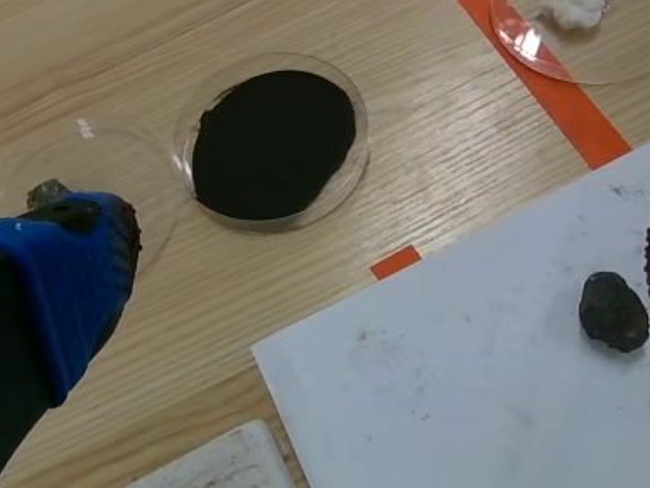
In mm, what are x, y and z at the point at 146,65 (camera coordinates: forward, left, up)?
(333, 90, 90)

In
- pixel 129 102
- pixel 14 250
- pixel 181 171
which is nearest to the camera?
pixel 14 250

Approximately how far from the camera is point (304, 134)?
0.296 meters

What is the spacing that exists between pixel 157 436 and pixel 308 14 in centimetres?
21.1

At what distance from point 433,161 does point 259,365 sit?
0.369ft

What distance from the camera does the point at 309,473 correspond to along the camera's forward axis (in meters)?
0.237

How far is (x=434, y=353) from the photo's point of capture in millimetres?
249

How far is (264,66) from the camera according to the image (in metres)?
0.319

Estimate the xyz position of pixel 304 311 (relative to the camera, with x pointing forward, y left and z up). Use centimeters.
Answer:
(26.5, 0.8, -2.7)

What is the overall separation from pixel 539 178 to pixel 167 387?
0.172 metres

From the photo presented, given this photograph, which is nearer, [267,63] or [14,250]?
[14,250]

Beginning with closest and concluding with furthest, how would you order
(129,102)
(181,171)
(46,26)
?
(181,171)
(129,102)
(46,26)

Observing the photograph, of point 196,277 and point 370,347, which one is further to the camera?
point 196,277

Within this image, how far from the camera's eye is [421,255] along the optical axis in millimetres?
267

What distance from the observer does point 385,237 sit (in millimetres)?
273

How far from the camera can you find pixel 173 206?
0.964 feet

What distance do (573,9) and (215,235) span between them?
0.619ft

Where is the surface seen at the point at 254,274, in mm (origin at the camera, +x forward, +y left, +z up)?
(275, 29, -12)

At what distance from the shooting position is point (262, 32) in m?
0.331

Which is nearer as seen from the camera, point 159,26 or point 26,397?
point 26,397

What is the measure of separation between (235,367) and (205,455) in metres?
0.038

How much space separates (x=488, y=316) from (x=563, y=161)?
0.251 feet

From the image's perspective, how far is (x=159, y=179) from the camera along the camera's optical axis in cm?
30.1
